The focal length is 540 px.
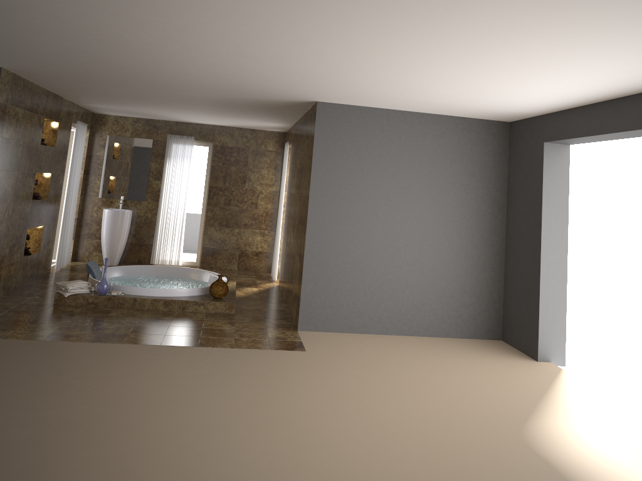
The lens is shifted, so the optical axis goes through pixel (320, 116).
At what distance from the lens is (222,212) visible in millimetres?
9534

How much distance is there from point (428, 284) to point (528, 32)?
3792mm

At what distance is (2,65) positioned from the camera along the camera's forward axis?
5550mm

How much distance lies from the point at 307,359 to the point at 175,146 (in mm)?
5522

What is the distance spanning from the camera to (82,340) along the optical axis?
4850 millimetres

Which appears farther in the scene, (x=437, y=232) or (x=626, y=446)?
(x=437, y=232)

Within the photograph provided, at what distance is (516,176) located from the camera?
20.3 ft

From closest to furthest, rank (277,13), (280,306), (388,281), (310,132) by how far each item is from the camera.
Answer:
(277,13), (388,281), (310,132), (280,306)

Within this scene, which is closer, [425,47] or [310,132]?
[425,47]

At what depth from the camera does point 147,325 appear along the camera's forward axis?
5.49m

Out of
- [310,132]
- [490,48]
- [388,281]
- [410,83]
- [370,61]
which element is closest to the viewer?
[490,48]

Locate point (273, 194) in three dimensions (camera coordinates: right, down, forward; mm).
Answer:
(-859, 1407, 9705)

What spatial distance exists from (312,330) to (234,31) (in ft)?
12.0

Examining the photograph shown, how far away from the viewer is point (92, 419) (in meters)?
3.32

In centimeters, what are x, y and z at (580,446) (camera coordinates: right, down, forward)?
(169, 215, 353)

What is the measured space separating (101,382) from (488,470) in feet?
8.77

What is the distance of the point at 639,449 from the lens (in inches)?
140

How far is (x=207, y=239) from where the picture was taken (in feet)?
31.0

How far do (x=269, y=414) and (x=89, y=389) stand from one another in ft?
4.19

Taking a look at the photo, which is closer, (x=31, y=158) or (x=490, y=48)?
(x=490, y=48)

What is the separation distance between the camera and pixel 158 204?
30.8 feet

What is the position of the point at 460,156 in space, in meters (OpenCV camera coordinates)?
(1.63, 0.48, 6.32)

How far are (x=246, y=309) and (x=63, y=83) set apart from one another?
3.48 m
